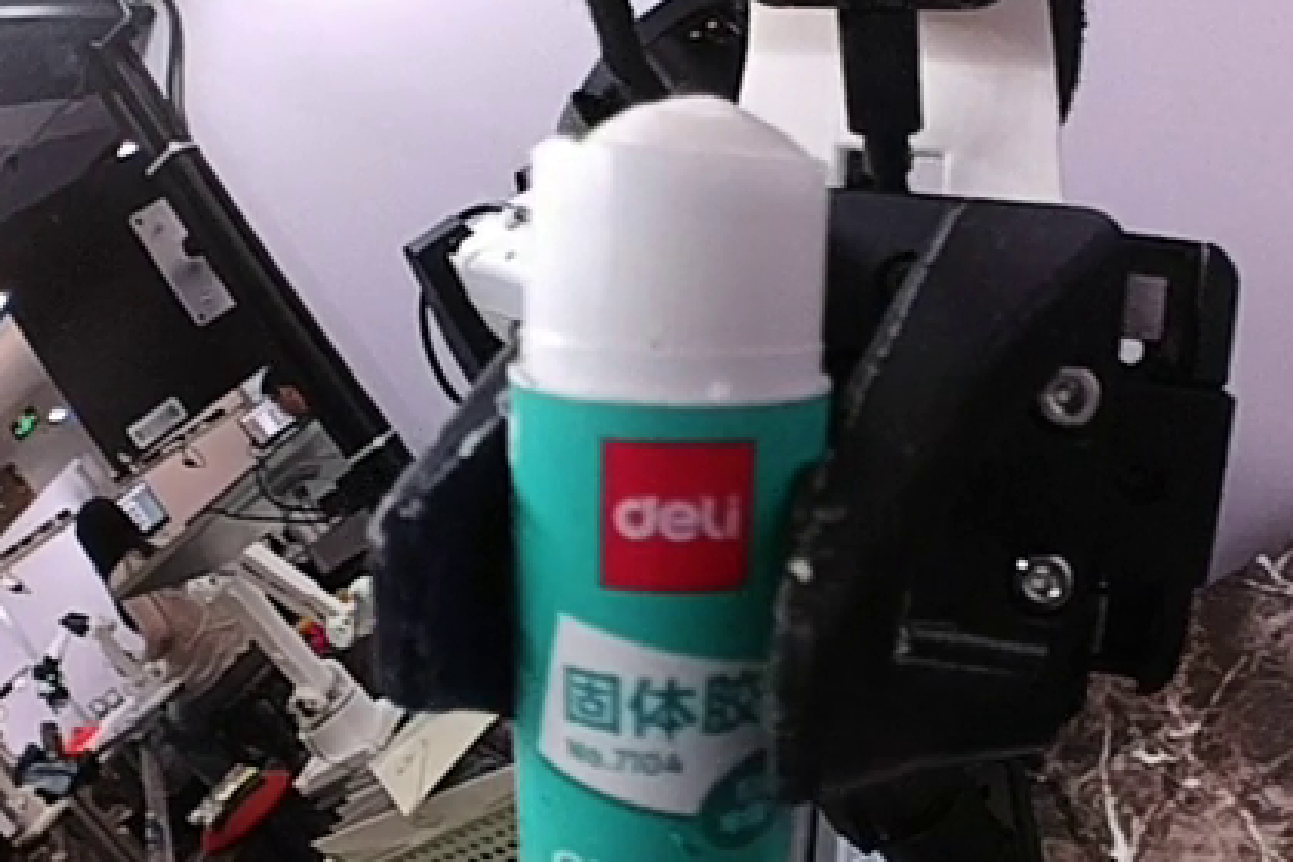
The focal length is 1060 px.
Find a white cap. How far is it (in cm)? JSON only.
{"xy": [681, 217], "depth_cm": 6.6}
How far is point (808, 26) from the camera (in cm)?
14.3
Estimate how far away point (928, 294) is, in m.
0.10
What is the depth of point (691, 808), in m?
0.07
